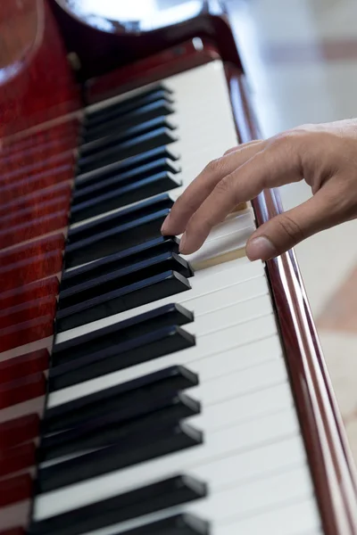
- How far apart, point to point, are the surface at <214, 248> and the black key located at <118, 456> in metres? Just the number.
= 0.167
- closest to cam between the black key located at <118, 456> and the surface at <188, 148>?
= black key located at <118, 456>
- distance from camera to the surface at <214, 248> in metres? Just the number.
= 0.646
